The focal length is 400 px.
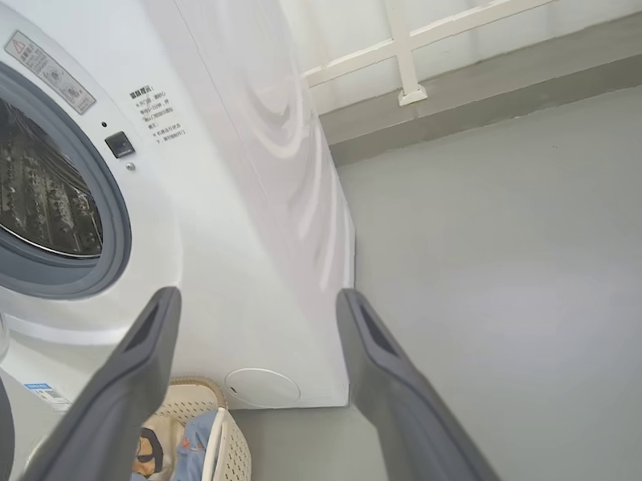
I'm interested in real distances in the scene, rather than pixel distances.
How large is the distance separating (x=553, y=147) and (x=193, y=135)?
0.86 m

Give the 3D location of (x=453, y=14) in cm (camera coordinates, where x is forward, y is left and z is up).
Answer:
(114.2, -33.8, 59.0)

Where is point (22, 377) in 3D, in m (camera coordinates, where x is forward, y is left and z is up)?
(0.620, 0.543, -0.250)

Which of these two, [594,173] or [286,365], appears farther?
[594,173]

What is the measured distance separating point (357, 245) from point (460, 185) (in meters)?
0.26

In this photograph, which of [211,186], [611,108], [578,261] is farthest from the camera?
[611,108]

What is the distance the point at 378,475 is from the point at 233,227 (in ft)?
1.21

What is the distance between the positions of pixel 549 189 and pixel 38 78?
0.85 meters

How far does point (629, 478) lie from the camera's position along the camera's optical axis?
1.425 feet

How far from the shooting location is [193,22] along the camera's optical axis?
322 millimetres

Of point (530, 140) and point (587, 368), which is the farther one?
point (530, 140)

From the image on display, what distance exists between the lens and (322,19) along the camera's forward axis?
3.807 ft

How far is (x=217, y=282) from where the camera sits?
42.1 cm

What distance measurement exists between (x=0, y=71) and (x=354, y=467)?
1.939 ft

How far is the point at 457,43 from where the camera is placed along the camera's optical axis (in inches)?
48.57

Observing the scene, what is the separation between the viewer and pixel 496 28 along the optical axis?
121.0 cm

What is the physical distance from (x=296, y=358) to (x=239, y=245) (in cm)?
19.2

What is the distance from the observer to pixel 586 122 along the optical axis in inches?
38.15

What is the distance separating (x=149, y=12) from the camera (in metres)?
0.27

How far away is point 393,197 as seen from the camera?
0.98 metres

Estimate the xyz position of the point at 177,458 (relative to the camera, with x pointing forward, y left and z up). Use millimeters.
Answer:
(473, 184, -286)

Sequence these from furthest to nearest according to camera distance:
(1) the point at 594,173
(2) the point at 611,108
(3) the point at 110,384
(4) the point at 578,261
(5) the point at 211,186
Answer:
(2) the point at 611,108
(1) the point at 594,173
(4) the point at 578,261
(5) the point at 211,186
(3) the point at 110,384
